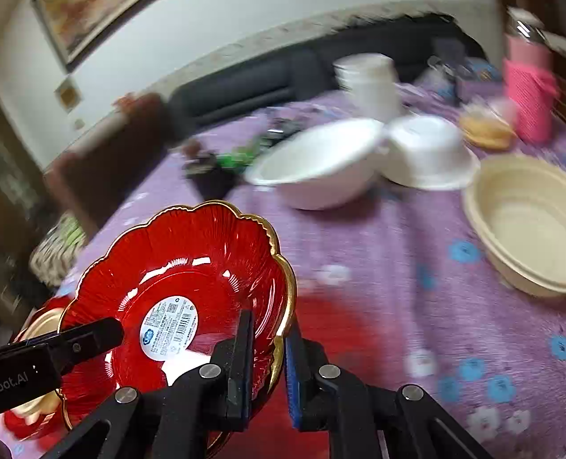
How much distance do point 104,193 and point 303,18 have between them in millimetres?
1446

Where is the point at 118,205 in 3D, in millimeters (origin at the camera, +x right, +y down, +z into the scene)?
(-886, -145, 1284)

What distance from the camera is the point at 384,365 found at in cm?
15.5

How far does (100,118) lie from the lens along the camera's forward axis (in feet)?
5.908

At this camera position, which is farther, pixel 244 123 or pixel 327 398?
pixel 244 123

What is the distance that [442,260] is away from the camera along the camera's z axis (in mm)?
197

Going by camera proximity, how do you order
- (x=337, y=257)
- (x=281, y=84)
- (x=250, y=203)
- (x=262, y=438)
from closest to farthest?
(x=262, y=438)
(x=337, y=257)
(x=250, y=203)
(x=281, y=84)

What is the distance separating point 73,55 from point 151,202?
2.144 metres

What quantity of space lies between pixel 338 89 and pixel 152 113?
1.154m

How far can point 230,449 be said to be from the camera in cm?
13.7

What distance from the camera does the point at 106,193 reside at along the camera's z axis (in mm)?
1211

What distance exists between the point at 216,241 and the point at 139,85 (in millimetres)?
2021

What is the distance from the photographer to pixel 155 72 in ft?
4.966

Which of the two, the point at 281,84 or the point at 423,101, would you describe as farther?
the point at 281,84

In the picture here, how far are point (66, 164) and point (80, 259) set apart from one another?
953 millimetres

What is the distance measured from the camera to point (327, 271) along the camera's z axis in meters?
0.230

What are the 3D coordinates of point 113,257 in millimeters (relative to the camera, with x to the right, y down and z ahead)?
(-127, 19, 177)

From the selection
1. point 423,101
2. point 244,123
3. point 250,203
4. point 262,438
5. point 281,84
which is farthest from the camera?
point 281,84

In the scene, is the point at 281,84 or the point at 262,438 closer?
the point at 262,438

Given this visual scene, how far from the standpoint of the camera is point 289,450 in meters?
0.129

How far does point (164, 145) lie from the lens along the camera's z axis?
1.594 m

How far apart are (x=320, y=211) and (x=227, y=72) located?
54.85 inches

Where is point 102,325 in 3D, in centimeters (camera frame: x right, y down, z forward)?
(-11.5, 6.0, 13.8)
